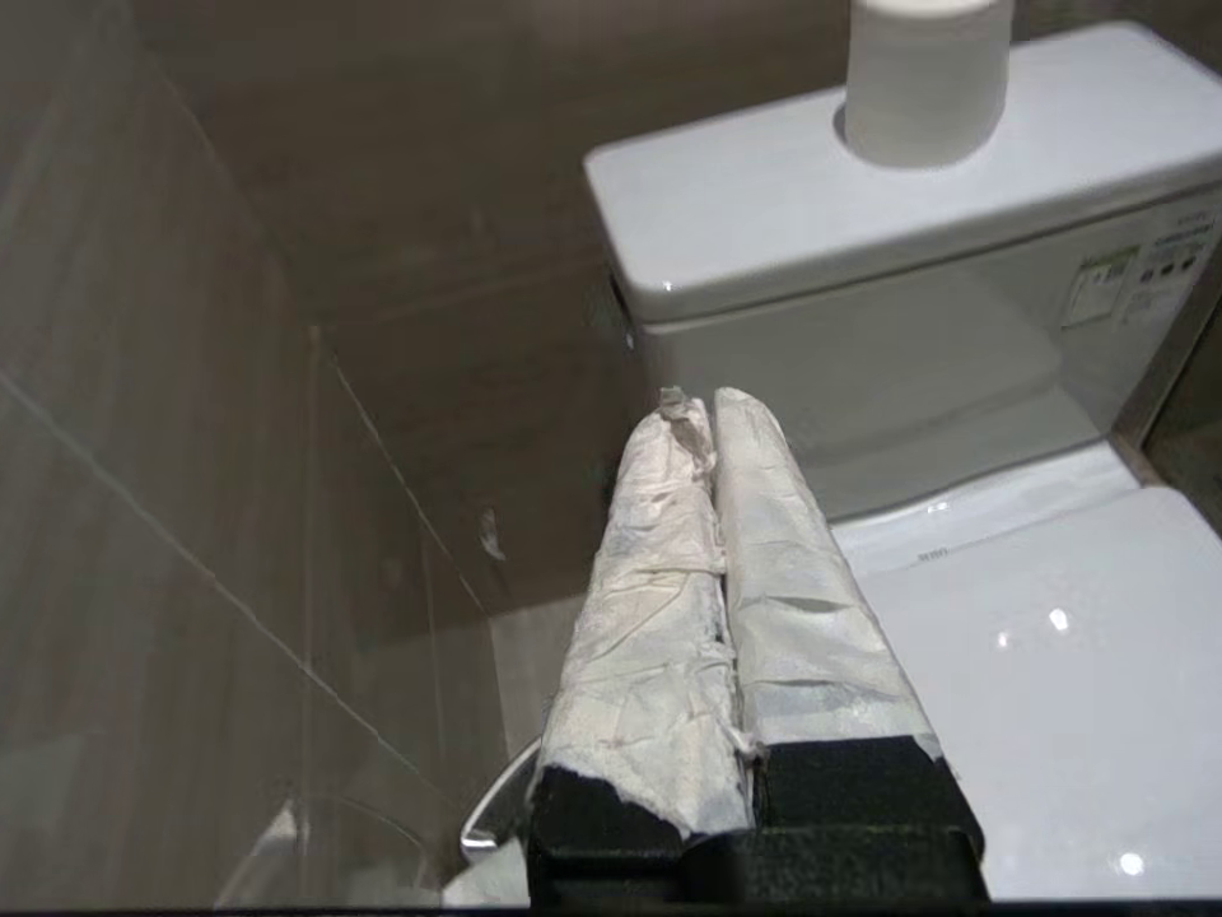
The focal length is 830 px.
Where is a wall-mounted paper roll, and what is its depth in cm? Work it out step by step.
Location: (924, 42)
Endpoints: (848, 76), (1004, 86)
Span in pixels = sqrt((1004 - 848)^2 + (86 - 76)^2) = 156 px
Real span ≈ 9.5 cm
Distance = focal length * real span / span in pixels = 830 * 9.5 / 156 = 50.5 cm
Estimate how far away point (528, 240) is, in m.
0.715
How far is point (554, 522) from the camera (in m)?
1.071
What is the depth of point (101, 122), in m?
0.439
